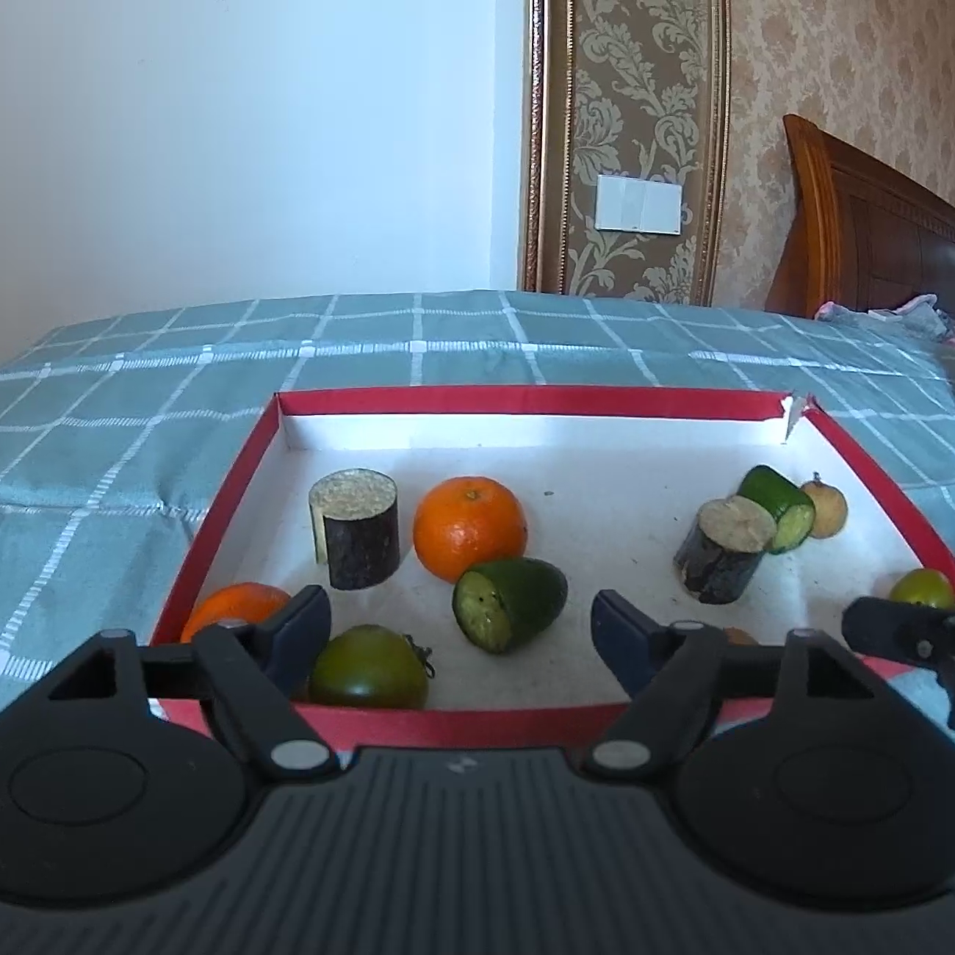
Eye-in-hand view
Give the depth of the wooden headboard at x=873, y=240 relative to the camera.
93.3 centimetres
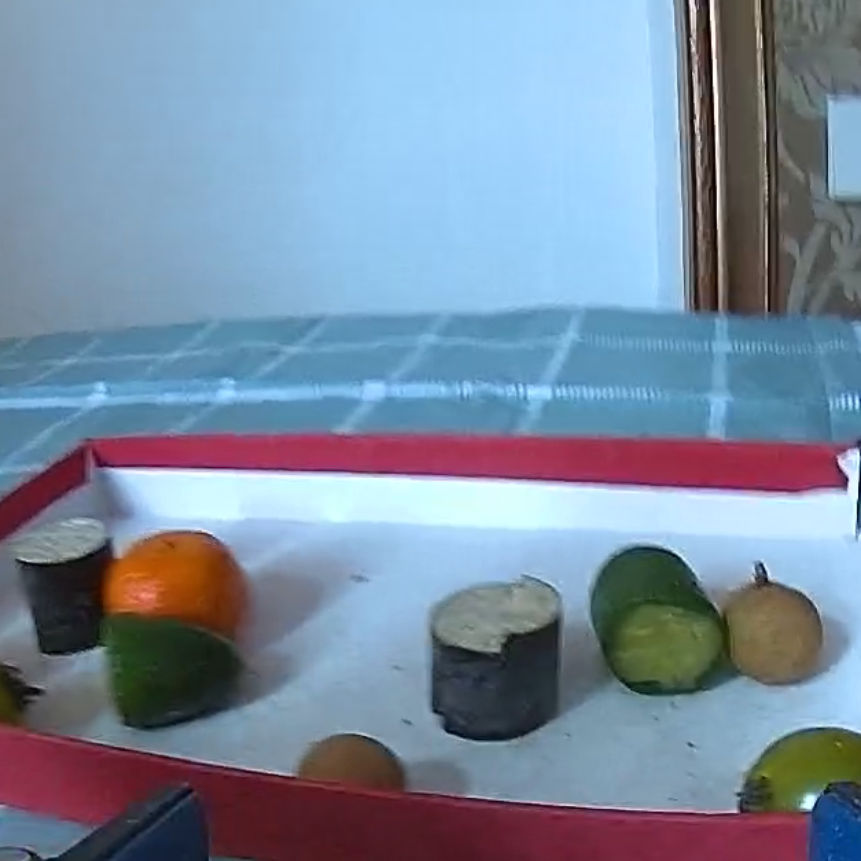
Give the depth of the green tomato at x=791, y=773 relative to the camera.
20.2 centimetres
